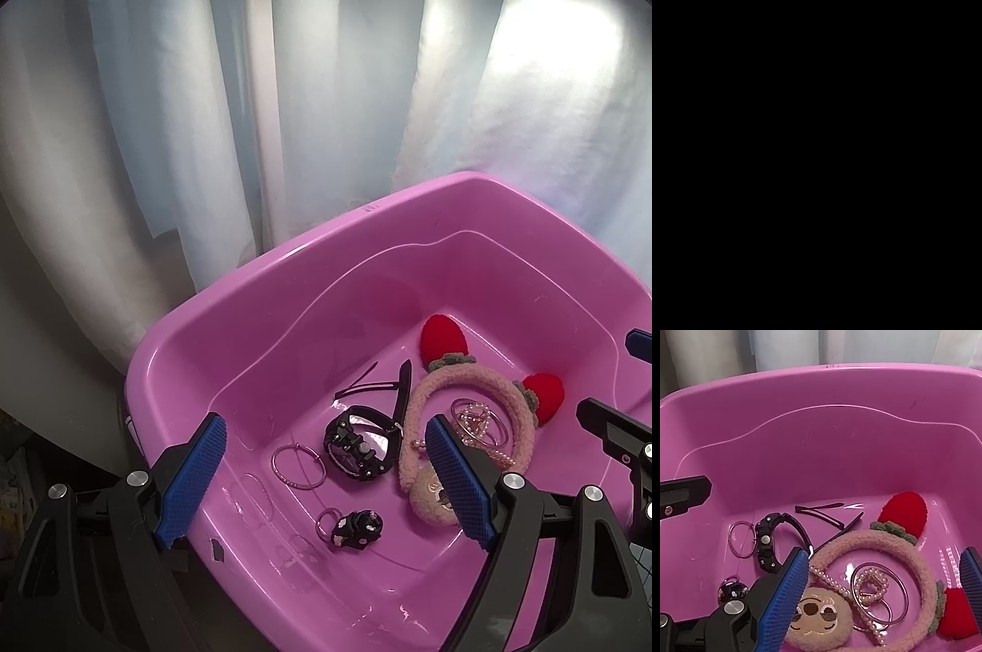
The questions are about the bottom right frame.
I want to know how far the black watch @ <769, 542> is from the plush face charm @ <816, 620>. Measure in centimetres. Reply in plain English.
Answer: roughly 9.3 centimetres
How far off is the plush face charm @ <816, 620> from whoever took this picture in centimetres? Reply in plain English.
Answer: I'd estimate 23.4 centimetres.
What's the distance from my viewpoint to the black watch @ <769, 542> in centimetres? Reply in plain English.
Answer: Roughly 28.3 centimetres.
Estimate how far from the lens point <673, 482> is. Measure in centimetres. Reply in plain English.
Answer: Estimated at 14.3 centimetres.
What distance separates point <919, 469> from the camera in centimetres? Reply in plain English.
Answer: That's 32.1 centimetres.
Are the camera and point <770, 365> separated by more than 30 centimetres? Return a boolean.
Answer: true
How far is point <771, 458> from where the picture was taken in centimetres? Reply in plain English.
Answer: Estimated at 30.0 centimetres.
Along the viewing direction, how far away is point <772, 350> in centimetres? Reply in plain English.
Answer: 34.2 centimetres, roughly.
